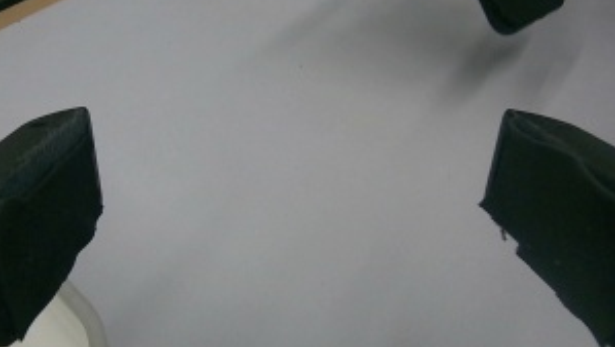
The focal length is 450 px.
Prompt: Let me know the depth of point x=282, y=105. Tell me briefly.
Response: Seen from the camera, point x=282, y=105 lies at a depth of 29.0 cm.

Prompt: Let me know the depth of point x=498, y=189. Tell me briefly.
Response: Seen from the camera, point x=498, y=189 lies at a depth of 9.4 cm.

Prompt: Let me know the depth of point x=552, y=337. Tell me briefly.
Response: Seen from the camera, point x=552, y=337 lies at a depth of 18.1 cm.

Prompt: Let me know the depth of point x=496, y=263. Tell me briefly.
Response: Seen from the camera, point x=496, y=263 lies at a depth of 20.4 cm.

